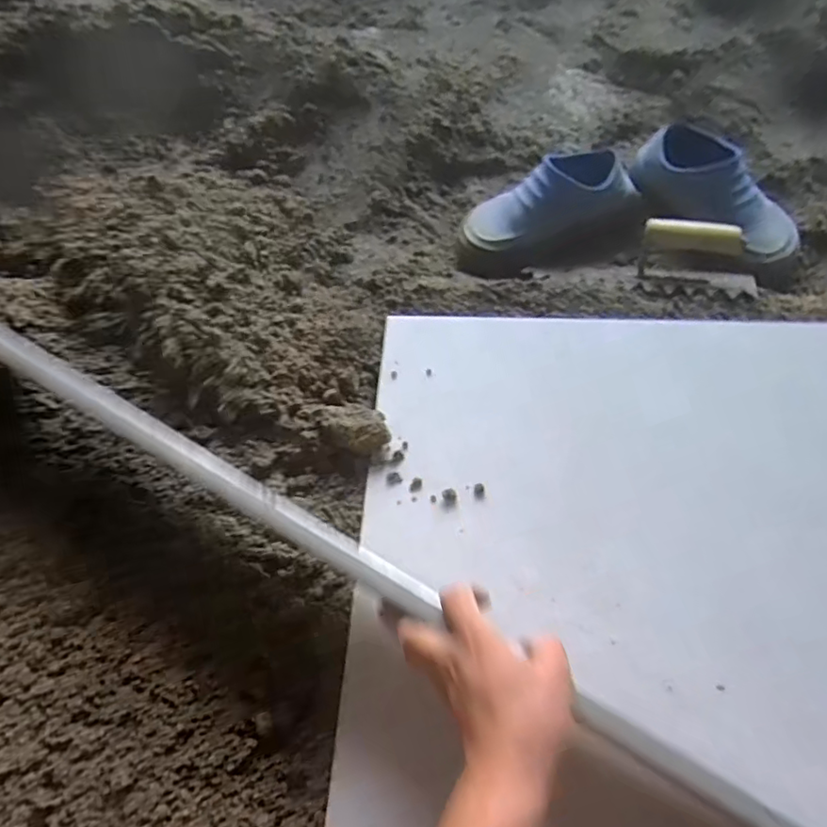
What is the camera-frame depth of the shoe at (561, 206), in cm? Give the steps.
Opposite edges: (461, 239), (625, 170)
Physical size across the line of sight ~ 24.1 cm
Size in the image = sqrt((625 - 461)**2 + (239 - 170)**2) = 178 px
Focal length ~ 600 px
Depth = focal length * physical size / size in the image = 600 * 24.1 / 178 = 81.2 cm
